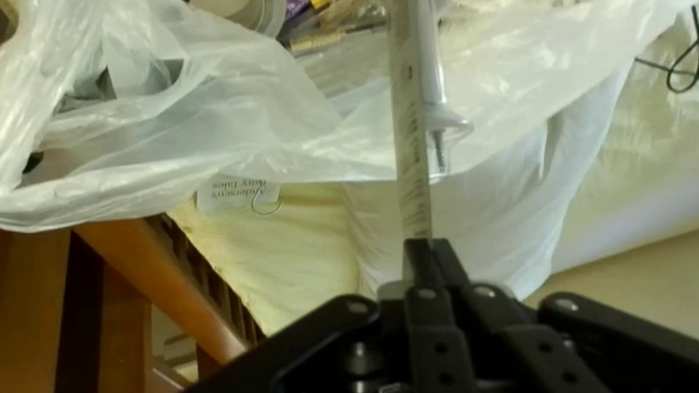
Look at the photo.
distance from camera to the bag seen at (208, 124)?
(A) 27.7 centimetres
(B) 13.1 centimetres
Answer: (A) 27.7 centimetres
Pixel (564, 308) — depth?
(A) 7.0 centimetres
(B) 11.8 centimetres
(C) 19.8 centimetres
Answer: (B) 11.8 centimetres
Pixel (471, 201) nearer to the lens than pixel (326, 208)?
(A) No
(B) Yes
Answer: (B) Yes
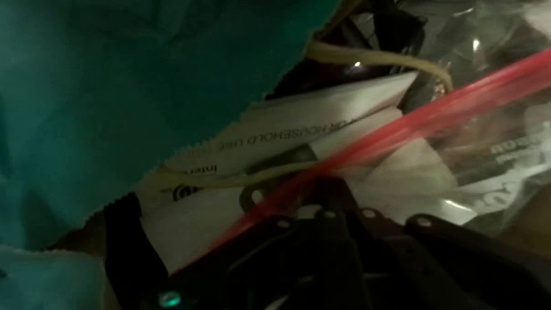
distance from camera to pixel (222, 182)?
(A) 16.4 centimetres
(B) 6.3 centimetres
(C) 10.1 centimetres
(D) 3.9 centimetres
Answer: (A) 16.4 centimetres
The white printed sheet seen at (293, 126) — depth?
(A) 3.4 centimetres
(B) 15.8 centimetres
(C) 7.3 centimetres
Answer: (B) 15.8 centimetres
Pixel (536, 268) nearer to the lens than pixel (242, 173)?
(A) No
(B) Yes
Answer: (B) Yes
